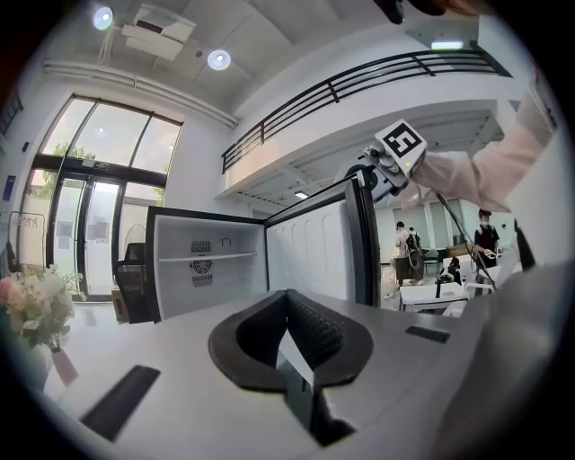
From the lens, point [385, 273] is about 14 feet away.
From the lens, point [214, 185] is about 11 feet away.
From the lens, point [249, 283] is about 2 feet away.
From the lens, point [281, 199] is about 15 feet away.
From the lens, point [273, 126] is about 7 feet away.
